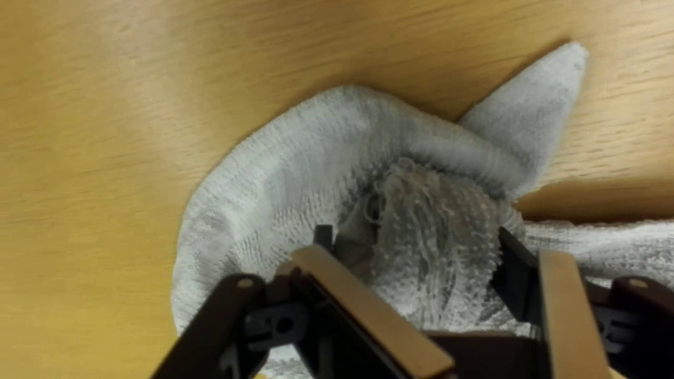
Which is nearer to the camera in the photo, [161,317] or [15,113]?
[15,113]

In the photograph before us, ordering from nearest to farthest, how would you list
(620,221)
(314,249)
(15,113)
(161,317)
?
1. (314,249)
2. (620,221)
3. (15,113)
4. (161,317)

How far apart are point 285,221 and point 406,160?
7.6 centimetres

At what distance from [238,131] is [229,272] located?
87 millimetres

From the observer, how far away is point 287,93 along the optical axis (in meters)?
0.194

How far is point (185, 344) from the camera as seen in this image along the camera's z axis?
8.4 centimetres

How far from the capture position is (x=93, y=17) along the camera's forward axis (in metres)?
0.198

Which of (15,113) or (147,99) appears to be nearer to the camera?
(147,99)

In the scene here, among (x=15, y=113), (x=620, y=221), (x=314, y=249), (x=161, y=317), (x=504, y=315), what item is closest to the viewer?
(x=314, y=249)

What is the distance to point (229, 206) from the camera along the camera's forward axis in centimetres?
22.5

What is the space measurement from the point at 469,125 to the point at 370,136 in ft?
0.148

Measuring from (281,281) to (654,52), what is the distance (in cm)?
16.5

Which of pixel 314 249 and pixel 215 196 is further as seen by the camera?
pixel 215 196

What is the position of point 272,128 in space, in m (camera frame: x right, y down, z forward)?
(-0.034, -0.032, 0.198)

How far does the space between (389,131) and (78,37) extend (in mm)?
174

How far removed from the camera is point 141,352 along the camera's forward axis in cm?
35.1

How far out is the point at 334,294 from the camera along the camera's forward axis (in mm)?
99

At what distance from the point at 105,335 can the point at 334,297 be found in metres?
0.344

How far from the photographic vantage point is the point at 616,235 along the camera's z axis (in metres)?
0.178

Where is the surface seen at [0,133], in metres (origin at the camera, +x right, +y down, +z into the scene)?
(-0.223, -0.038, 0.256)

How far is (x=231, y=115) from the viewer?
208 millimetres

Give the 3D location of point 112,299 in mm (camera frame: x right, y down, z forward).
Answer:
(-187, 89, 320)

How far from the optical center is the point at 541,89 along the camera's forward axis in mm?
161
